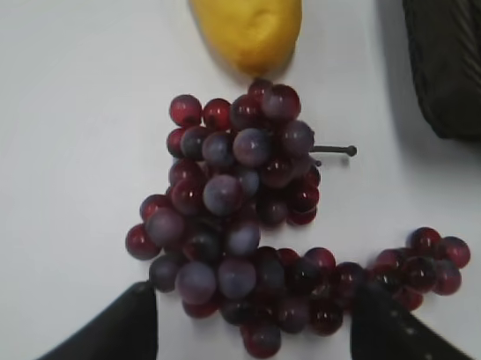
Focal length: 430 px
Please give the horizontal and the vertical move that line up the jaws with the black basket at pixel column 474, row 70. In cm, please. For the TCP to aim directly at the black basket at pixel column 474, row 70, the required in-plane correction is 9.4 centimeters to the right and 5.9 centimeters up.
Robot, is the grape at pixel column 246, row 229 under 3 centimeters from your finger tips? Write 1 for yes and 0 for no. 0
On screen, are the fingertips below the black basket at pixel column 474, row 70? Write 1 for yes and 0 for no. 1.
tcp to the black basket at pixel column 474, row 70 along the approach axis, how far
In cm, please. Depth-wise, along the approach, the black basket at pixel column 474, row 70 lies in front of the fingers by 9.4 centimeters.
